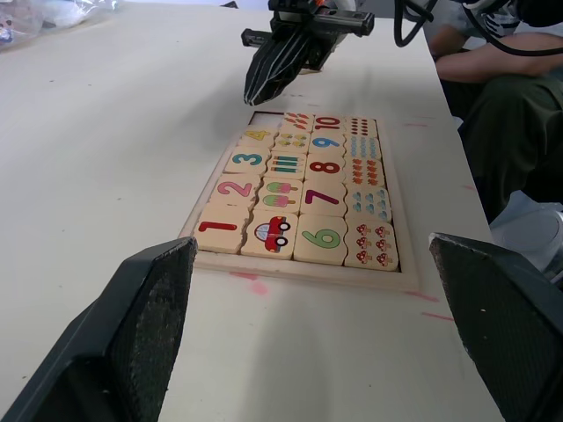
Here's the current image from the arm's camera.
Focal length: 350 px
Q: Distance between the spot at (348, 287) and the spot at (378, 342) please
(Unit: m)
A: roughly 0.03 meters
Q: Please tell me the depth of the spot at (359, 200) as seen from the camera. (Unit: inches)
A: Close to 9 inches.
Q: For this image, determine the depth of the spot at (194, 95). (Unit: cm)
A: It's roughly 36 centimeters from the lens.
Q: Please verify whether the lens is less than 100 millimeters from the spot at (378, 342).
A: nope
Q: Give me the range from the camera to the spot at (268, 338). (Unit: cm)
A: 15 centimeters.
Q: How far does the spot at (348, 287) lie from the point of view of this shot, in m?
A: Looks like 0.17 meters.
